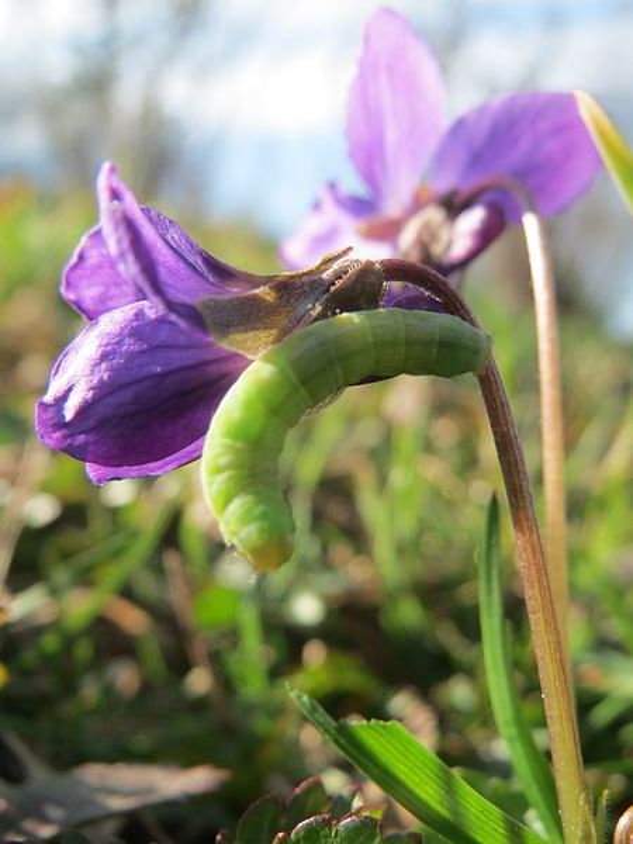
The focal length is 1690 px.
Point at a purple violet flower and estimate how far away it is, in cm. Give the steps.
Pixel: (449, 161)
Edges: (283, 245), (587, 132)
Span in the image = sqrt((587 - 283)^2 + (245 - 132)^2) = 324 px
Actual span ≈ 2.5 cm
Depth = focal length * actual span / span in the image = 1690 * 2.5 / 324 = 13.0 cm
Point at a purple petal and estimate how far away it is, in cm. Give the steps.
Pixel: (134, 394)
Edges: (41, 439), (227, 349)
Span in the image = sqrt((227 - 41)^2 + (439 - 349)^2) = 207 px
Actual span ≈ 1.2 cm
Depth = focal length * actual span / span in the image = 1690 * 1.2 / 207 = 9.8 cm
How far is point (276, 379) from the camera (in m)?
0.087
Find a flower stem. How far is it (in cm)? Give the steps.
Pixel: (545, 388)
Edges: (523, 186), (566, 659)
Span in the image = sqrt((566 - 523)^2 + (659 - 186)^2) = 475 px
Actual span ≈ 3.2 cm
Depth = focal length * actual span / span in the image = 1690 * 3.2 / 475 = 11.4 cm
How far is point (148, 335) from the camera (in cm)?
9.5
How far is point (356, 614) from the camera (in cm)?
17.3
